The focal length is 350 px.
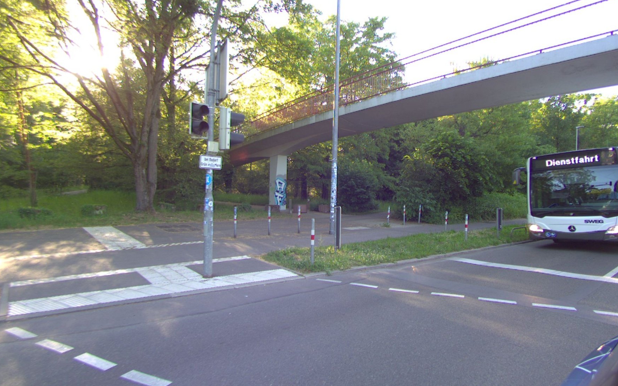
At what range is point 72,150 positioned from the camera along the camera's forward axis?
22603 millimetres

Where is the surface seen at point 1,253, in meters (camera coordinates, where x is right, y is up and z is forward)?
(-6.73, -1.27, 7.60)

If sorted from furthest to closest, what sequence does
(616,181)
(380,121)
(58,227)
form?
(380,121)
(58,227)
(616,181)

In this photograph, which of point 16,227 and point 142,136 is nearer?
point 16,227

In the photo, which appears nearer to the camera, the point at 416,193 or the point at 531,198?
the point at 531,198

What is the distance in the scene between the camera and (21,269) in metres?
6.29

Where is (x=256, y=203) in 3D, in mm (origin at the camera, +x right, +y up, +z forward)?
(-4706, -869, 31213)

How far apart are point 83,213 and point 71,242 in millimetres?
6979

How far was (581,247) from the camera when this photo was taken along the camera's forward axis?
10.7 m

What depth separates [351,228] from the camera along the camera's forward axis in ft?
47.0

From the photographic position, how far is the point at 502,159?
20371 millimetres

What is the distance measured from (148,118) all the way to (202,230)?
604cm

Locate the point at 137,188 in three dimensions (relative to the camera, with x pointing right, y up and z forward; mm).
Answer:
(-7912, 182, 16060)

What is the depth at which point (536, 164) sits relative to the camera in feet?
37.5

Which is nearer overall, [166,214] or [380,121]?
[166,214]

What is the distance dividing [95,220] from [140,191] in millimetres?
2493

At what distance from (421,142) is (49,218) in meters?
20.5

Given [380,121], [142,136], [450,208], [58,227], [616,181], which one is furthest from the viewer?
[450,208]

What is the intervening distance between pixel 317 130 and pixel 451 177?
7.92 meters

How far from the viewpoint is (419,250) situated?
942 centimetres

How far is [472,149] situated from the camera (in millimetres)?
20982

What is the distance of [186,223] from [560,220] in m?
13.0

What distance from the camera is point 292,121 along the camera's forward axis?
66.9ft
